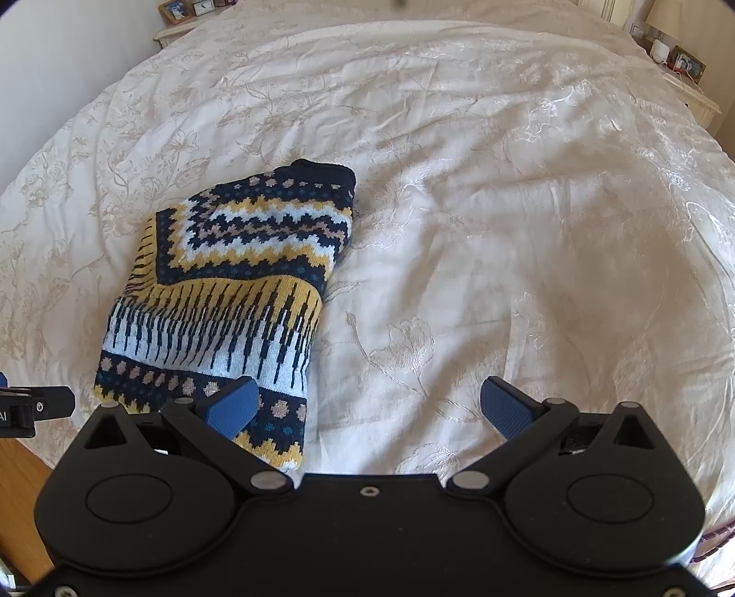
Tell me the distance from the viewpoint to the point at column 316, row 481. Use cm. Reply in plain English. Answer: The camera is separated from the point at column 316, row 481 by 5.7 cm.
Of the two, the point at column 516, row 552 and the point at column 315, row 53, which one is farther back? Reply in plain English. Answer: Ranking the point at column 516, row 552 and the point at column 315, row 53 by depth, the farther comes out as the point at column 315, row 53.
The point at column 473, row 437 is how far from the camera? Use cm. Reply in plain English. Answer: The distance between the lens and the point at column 473, row 437 is 22.5 cm.
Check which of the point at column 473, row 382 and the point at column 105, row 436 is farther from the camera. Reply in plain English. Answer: In terms of distance to the camera, between the point at column 473, row 382 and the point at column 105, row 436 the larger belongs to the point at column 473, row 382.
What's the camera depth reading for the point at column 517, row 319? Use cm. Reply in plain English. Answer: Looking through the camera, the point at column 517, row 319 is about 26.7 cm away.
